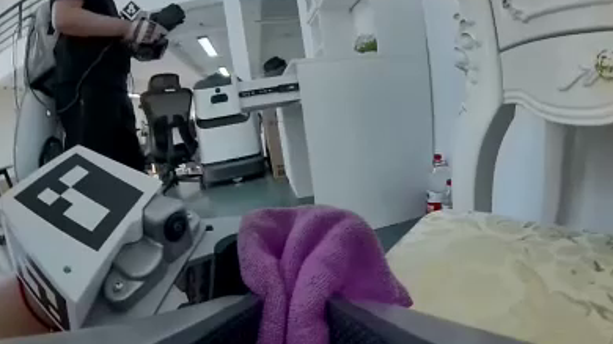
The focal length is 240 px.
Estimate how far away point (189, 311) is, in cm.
8.1
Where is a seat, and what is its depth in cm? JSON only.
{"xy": [165, 106], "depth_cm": 212.5}
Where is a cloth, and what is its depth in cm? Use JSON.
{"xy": [300, 256], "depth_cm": 11.5}
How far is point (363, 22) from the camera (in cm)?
130.1
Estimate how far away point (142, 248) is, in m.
0.116
